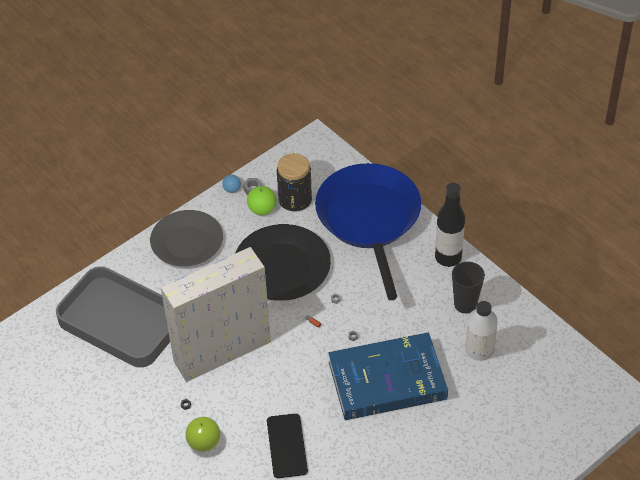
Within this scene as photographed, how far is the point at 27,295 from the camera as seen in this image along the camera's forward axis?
4.203 metres

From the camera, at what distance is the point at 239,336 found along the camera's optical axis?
3.045m

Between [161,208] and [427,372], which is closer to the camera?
[427,372]

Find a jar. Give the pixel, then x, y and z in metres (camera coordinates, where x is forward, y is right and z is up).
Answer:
[294, 182], at (3.269, -0.057, 0.128)

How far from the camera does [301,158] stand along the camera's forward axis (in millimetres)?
3288

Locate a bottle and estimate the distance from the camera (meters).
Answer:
(481, 332), 3.002 meters

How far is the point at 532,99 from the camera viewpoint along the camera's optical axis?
15.263 ft

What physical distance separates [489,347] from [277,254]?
53.4 cm

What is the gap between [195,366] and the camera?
9.970 feet

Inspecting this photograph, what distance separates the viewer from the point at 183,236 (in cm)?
330.7

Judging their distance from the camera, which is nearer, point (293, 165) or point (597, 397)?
point (597, 397)

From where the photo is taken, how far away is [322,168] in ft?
11.264

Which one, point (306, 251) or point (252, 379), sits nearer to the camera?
point (252, 379)

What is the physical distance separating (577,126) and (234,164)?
3.532ft

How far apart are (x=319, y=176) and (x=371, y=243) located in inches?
10.63

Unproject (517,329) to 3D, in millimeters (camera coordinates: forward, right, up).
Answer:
(3129, 422, -191)

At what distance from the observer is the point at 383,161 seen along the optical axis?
449.9 cm

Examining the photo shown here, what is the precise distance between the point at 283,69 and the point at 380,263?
171.2cm

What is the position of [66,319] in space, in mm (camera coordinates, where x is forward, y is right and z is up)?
(3169, -549, -172)
